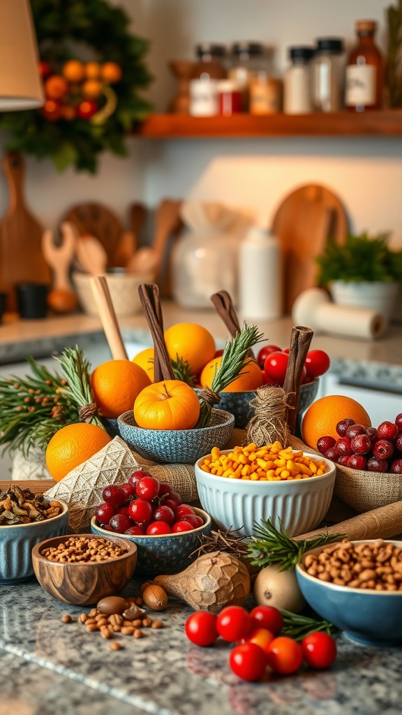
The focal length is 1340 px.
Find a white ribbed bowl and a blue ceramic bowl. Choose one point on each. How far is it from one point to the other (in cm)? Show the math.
White ribbed bowl: pixel (266, 500), depth ≈ 135.3 cm
Blue ceramic bowl: pixel (246, 410), depth ≈ 158.4 cm
Gap across the image ≈ 8.3 cm
Depth gap = 158.4 - 135.3 = 23.1 cm
Straight-line distance = √(gap across the image² + depth gap²) = √(8.3² + 23.1²) = 24.5 cm
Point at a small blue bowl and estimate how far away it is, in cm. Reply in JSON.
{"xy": [164, 547], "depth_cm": 133.5}
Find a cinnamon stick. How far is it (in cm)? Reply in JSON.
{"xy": [296, 371], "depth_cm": 151.3}
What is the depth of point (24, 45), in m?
1.685
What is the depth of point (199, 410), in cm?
147.1
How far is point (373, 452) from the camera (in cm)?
144.7
